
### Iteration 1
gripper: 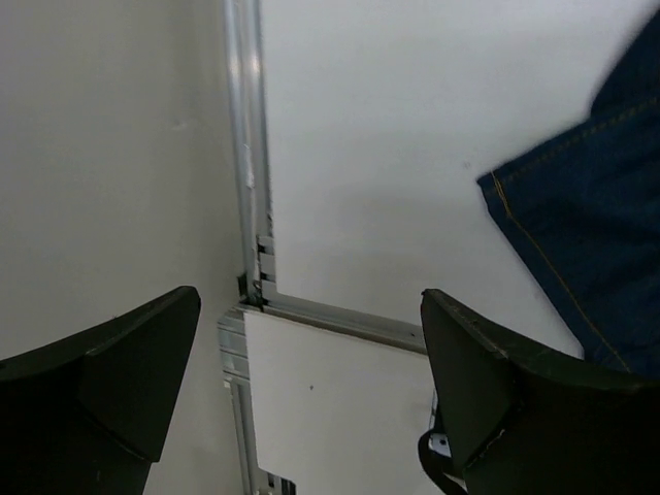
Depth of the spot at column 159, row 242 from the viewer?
About 329 mm.

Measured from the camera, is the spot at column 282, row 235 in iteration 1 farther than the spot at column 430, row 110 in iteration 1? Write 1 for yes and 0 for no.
1

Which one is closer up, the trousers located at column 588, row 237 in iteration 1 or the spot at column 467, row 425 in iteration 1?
The spot at column 467, row 425 in iteration 1.


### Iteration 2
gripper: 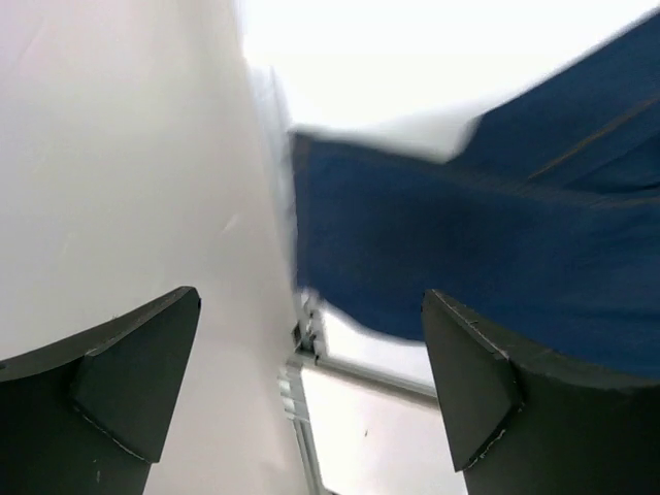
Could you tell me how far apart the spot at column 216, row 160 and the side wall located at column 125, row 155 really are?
About 82 mm.

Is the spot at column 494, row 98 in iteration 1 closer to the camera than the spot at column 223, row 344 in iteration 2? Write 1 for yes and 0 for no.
1

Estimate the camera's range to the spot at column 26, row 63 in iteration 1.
About 217 mm.


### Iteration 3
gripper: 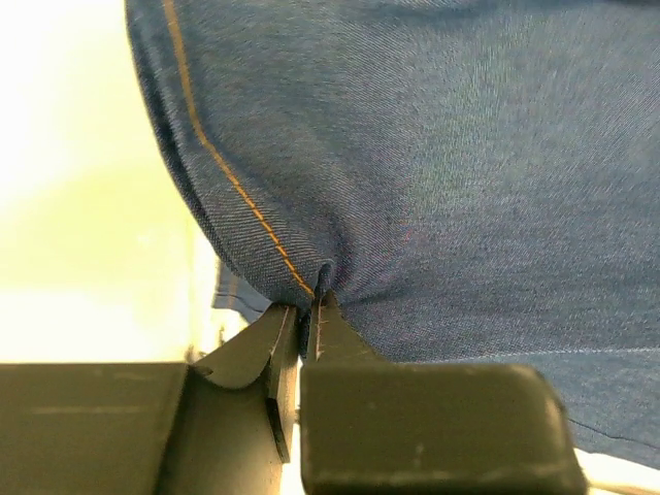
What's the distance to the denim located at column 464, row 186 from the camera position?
About 175 mm.

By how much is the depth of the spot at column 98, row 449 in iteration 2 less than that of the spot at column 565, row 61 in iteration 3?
84 mm.

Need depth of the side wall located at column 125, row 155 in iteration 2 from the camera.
About 263 mm.

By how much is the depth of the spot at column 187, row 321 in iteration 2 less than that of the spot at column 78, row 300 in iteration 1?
129 mm.

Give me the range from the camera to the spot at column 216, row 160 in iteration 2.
About 333 mm.

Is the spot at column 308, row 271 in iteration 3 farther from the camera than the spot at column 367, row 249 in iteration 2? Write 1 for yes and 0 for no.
0

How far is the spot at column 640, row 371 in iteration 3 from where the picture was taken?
About 262 mm.

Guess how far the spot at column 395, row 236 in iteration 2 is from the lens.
About 307 mm.

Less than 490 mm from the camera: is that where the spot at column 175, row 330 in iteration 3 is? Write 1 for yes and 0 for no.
1

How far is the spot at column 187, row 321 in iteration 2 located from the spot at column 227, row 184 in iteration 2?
About 227 mm.

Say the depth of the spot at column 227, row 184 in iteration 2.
About 349 mm.

